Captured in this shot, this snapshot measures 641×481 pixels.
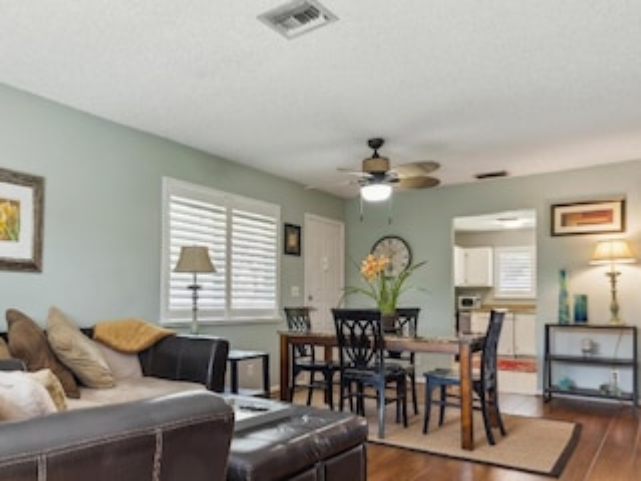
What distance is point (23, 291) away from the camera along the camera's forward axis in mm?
3423

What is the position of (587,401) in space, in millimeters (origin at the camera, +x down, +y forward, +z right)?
(1744, 6174, 2711)

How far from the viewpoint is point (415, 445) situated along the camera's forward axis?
3.89 m

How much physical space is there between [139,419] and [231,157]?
4.65 meters

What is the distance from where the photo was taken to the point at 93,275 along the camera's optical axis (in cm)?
396

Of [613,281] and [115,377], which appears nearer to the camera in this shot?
[115,377]

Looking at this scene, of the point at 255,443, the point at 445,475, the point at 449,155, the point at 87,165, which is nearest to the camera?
the point at 255,443

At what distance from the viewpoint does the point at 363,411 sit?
4610 mm

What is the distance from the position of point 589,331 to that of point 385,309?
282 cm

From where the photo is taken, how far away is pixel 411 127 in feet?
16.0

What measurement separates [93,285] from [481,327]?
719 cm

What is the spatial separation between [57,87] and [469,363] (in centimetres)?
344

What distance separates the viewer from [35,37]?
2.90 m

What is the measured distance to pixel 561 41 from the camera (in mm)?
3499

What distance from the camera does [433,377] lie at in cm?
442

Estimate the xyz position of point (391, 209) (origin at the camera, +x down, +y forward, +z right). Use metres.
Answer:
(-0.35, 7.54, 0.84)

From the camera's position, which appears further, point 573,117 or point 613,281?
point 613,281

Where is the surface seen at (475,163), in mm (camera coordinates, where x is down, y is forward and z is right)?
(-736, 6194, 1506)

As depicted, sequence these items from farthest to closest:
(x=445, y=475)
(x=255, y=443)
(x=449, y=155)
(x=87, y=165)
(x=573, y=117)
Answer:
(x=449, y=155) > (x=573, y=117) > (x=87, y=165) > (x=445, y=475) > (x=255, y=443)

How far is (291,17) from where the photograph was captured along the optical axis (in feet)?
9.73

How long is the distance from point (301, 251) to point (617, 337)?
3424 mm

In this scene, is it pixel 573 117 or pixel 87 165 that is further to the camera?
pixel 573 117

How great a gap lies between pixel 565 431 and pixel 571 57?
2.77 meters
